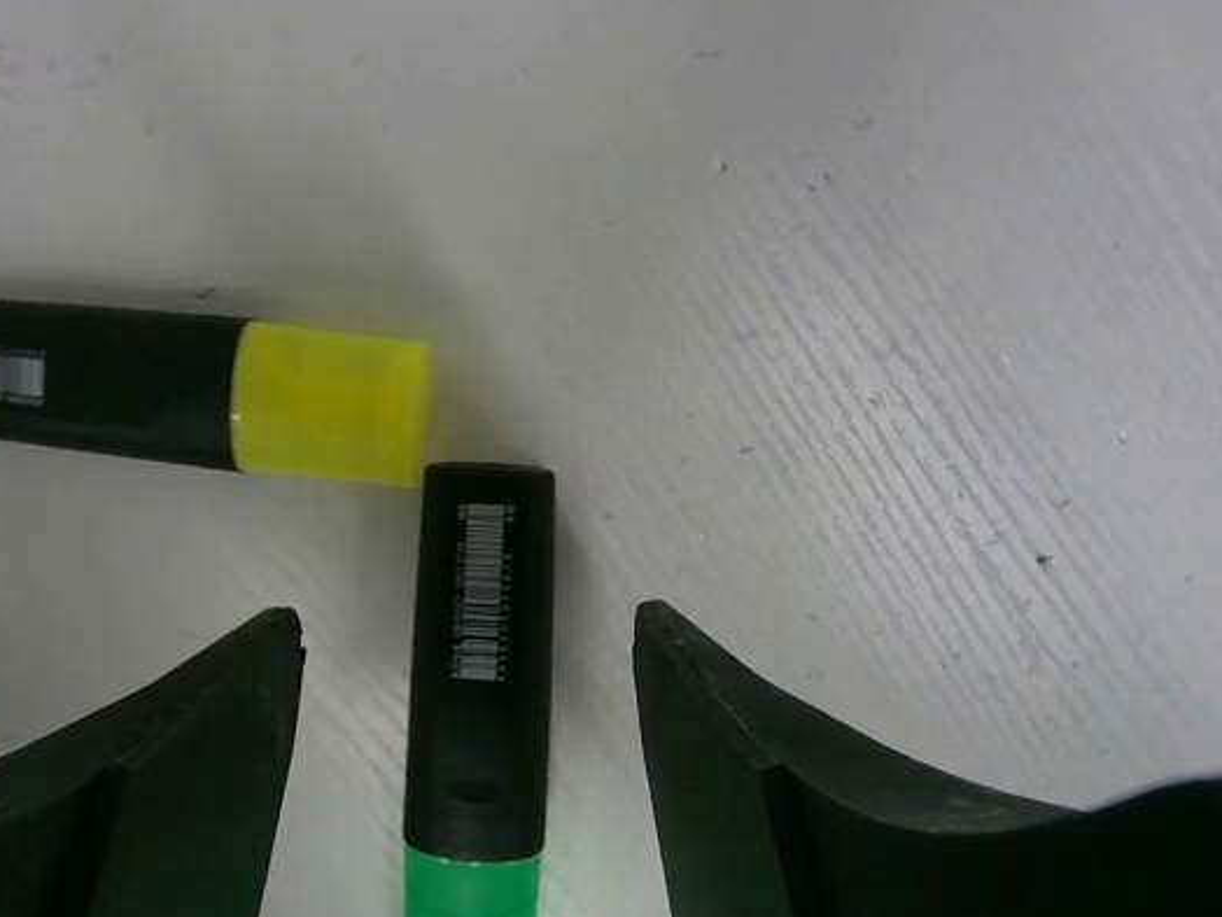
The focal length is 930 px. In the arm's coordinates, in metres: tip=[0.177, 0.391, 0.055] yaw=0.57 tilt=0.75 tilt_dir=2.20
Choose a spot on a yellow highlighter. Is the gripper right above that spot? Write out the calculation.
Yellow highlighter: at (197, 390)
Where the gripper would land: (474, 602)
Gap right in the picture ≈ -0.047 m
Gap up in the picture ≈ 0.038 m
Picture right, in the arm's axes = (cos(yaw), sin(yaw)) = (cos(0.57), sin(0.57)) = (0.842, 0.540)
Picture up, in the arm's axes = (-sin(yaw), cos(yaw)) = (-0.540, 0.842)
Move = gap right * picture right + gap up * picture up = -0.047 * (0.842, 0.540) + 0.038 * (-0.540, 0.842) = (-0.060, 0.007) m
Goal = tip + move = (0.177, 0.391) + (-0.060, 0.007) = (0.117, 0.398) m
Distance to move = sqrt((-0.060)^2 + 0.007^2) = 0.060 m
Lined up (within 0.02 m)? 0.060 >= 0.02, so no
